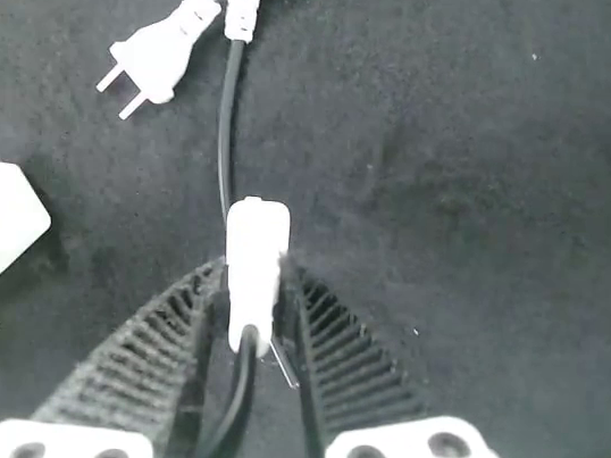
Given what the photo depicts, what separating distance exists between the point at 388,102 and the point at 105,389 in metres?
0.132

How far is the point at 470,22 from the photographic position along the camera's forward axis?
6.81 inches

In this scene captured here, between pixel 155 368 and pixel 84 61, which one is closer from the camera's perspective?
pixel 155 368

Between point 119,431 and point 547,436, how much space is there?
0.168m

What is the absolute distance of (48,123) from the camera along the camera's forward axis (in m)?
0.188

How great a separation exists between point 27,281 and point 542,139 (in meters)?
0.196

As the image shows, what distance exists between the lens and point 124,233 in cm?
19.3

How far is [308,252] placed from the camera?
18.9 cm

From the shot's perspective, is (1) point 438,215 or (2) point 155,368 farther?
(1) point 438,215

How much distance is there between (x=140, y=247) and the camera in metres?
0.194

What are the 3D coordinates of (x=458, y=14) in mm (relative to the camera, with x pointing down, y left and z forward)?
(-72, -51, 173)

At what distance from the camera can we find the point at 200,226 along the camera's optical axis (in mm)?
191

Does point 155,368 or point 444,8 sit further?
point 444,8

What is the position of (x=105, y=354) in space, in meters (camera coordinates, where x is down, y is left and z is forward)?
(0.023, 0.036, 0.093)

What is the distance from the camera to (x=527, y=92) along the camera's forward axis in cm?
17.6

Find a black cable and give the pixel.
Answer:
(226,133)

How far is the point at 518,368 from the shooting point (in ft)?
0.623

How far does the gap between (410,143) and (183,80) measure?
8.4cm
